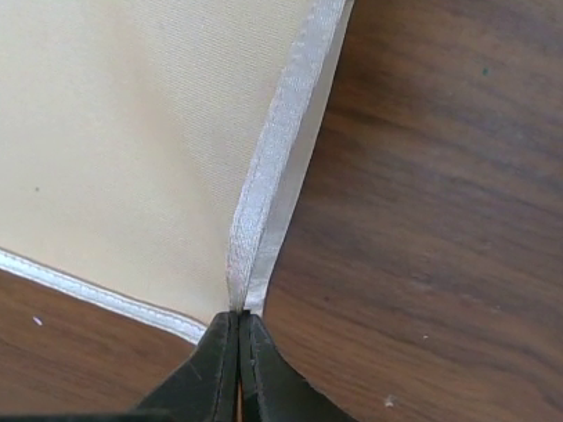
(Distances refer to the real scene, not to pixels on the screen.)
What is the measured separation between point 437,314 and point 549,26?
10.2cm

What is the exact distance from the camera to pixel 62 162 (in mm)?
194

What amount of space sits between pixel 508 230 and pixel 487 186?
1.8cm

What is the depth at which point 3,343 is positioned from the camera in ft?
0.86

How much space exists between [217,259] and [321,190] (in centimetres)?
5.0

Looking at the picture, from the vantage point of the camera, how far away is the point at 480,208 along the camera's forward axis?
175 millimetres

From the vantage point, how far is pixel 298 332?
21.8cm

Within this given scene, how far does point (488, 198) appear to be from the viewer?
17.3 centimetres

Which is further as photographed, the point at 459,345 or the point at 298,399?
the point at 459,345

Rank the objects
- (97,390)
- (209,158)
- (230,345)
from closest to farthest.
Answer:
1. (230,345)
2. (209,158)
3. (97,390)

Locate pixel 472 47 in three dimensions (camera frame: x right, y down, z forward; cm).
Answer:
(5.0, -4.3, 15.0)

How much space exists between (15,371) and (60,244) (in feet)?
0.35

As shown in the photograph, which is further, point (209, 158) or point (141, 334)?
point (141, 334)

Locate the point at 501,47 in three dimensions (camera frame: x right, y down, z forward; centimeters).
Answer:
(5.7, -4.2, 14.9)

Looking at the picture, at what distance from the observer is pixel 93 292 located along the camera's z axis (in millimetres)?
228

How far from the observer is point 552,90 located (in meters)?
0.15

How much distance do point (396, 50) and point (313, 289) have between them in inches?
3.59

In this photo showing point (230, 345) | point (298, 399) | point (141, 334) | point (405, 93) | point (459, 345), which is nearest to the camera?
point (298, 399)

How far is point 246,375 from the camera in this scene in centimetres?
9.6

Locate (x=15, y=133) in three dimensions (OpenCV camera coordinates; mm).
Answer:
(-95, -28, 191)

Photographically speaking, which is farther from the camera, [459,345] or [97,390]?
[97,390]

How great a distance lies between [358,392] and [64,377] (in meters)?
0.15

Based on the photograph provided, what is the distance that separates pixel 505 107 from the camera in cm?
15.7
